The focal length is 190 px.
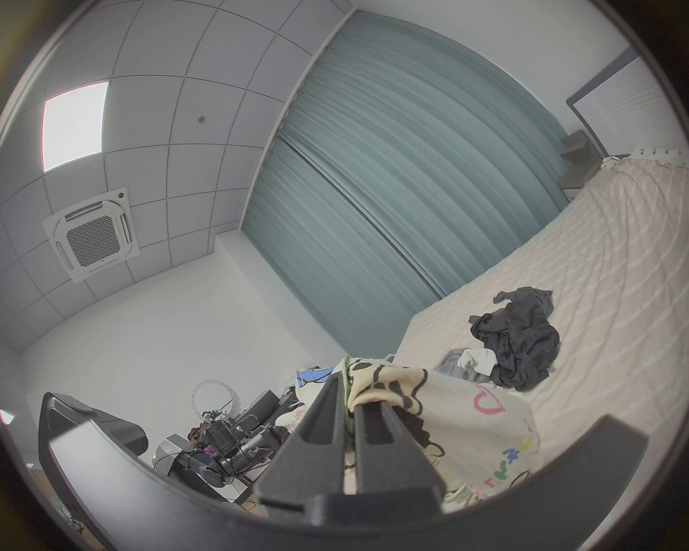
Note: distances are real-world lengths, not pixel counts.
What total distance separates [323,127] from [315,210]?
85.2cm

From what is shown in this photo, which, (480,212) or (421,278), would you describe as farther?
(421,278)

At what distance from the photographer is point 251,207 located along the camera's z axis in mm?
2461

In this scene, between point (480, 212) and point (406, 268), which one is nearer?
point (480, 212)

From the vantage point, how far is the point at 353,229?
5.836 feet

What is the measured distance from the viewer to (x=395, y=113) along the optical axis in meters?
1.179

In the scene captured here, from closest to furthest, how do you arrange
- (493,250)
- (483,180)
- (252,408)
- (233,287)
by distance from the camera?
(483,180), (493,250), (252,408), (233,287)

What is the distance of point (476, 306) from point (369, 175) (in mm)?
1316

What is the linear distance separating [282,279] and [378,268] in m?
1.507

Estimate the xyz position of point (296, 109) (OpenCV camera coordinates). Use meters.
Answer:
(-0.512, -1.800, 1.562)

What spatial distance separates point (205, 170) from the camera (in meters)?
1.540

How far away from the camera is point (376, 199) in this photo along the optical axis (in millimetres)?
1560

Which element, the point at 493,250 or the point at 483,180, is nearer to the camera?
the point at 483,180

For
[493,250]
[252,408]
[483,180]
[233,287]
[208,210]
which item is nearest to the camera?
[483,180]

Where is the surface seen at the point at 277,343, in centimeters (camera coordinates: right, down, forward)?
(-90.9, 92.1, 235.5)

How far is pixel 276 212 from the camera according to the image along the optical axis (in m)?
2.223

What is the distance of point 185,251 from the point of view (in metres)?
2.119

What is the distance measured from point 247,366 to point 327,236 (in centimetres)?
183.3

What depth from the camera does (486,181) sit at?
1071mm

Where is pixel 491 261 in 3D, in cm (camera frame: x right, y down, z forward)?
(118.9, -11.2, 125.5)

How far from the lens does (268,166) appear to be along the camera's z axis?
2.028m

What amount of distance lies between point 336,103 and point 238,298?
8.660 ft

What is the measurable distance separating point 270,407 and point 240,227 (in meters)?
2.595
